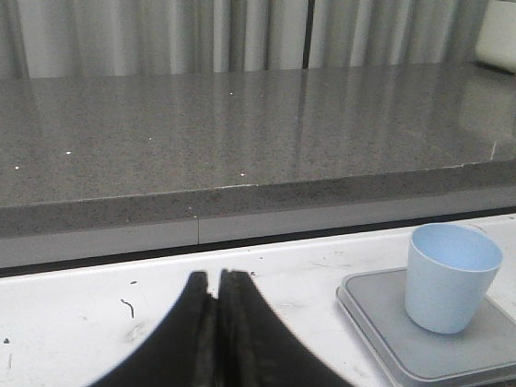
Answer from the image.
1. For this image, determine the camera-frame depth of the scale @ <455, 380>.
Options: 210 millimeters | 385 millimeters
385 millimeters
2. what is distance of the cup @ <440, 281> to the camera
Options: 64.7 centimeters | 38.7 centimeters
38.7 centimeters
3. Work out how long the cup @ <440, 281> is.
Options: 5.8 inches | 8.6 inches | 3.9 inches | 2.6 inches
3.9 inches
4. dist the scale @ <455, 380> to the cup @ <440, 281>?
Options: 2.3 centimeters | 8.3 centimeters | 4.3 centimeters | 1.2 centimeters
8.3 centimeters
